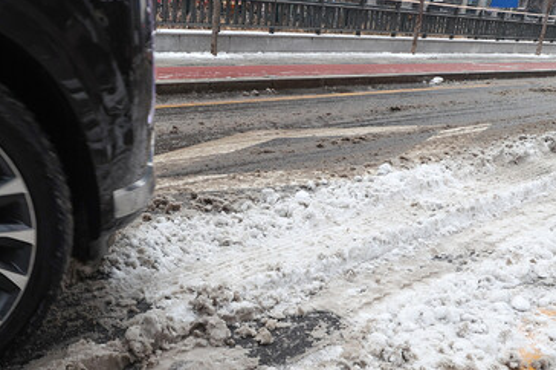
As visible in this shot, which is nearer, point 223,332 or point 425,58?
point 223,332

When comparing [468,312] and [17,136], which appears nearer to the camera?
[17,136]

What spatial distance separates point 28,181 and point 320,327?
127cm

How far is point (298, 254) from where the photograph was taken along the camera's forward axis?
2.96 meters

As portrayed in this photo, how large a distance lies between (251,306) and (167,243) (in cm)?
73

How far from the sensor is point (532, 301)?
8.83 feet

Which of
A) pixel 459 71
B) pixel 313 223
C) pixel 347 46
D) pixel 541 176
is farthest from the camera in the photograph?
pixel 347 46

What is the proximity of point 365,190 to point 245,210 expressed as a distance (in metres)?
1.02

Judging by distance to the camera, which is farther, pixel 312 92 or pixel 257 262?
pixel 312 92

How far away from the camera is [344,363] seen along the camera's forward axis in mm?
2029

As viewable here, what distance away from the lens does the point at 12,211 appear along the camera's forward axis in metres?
1.63

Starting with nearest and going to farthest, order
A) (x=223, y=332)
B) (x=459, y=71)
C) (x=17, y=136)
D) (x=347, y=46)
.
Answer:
1. (x=17, y=136)
2. (x=223, y=332)
3. (x=459, y=71)
4. (x=347, y=46)

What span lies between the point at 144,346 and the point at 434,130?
5.31m

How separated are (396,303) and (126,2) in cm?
166

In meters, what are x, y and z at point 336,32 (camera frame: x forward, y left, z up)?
(19.00, -1.74, 4.74)

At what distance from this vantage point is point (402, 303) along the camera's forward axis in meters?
2.55

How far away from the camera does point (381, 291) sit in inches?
105

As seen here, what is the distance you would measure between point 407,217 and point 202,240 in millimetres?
1364

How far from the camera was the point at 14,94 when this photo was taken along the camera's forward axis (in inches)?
66.7

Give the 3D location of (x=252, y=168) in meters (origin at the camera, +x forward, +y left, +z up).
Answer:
(4.46, 0.22, 0.11)

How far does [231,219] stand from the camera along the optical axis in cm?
332

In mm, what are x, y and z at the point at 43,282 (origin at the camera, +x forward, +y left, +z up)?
(1706, 748, -309)

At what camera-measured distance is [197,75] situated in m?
9.27
